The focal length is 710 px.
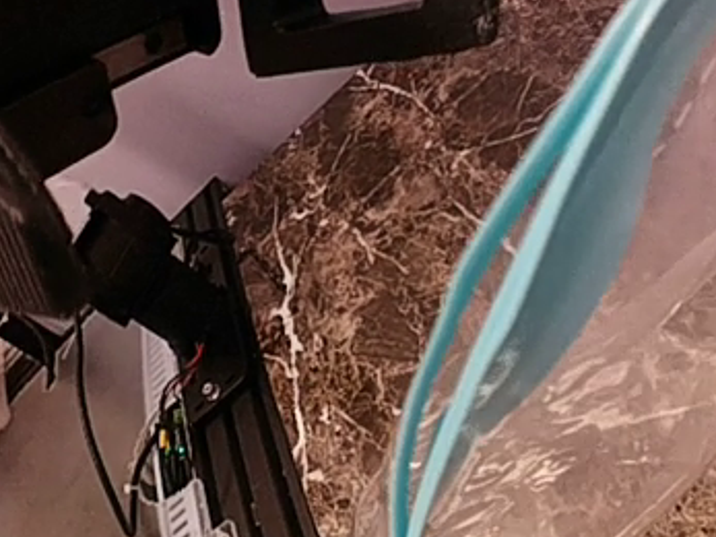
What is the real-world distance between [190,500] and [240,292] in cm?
18.7

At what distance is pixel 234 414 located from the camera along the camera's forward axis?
50.3cm

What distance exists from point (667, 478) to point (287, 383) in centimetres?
27.6

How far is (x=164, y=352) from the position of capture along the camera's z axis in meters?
0.615

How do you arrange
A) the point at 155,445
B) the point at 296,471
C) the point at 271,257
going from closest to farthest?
the point at 296,471, the point at 155,445, the point at 271,257

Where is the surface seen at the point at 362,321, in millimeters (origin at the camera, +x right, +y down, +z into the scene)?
(3, 35, 470)

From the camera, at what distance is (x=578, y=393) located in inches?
11.93

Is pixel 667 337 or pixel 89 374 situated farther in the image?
pixel 89 374

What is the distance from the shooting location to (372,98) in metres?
0.625

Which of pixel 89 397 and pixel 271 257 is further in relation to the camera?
pixel 89 397

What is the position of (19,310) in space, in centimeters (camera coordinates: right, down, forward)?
(-3.9, 0.5, 7.5)

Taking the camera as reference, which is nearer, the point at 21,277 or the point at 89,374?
the point at 21,277

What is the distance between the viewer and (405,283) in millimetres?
460

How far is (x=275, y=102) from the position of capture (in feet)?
2.288

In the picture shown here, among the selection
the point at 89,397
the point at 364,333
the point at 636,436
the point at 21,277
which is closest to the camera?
the point at 21,277

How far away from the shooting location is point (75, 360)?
739 millimetres

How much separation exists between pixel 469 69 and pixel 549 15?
0.079 meters

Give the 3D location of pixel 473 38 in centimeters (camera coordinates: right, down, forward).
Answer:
(2.0, -4.1, 12.0)

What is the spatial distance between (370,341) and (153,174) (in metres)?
0.369

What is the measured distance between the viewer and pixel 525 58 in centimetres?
50.7

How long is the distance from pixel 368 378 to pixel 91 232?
225 mm

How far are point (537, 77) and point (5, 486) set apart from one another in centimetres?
68.3

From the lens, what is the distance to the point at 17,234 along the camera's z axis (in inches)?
2.56
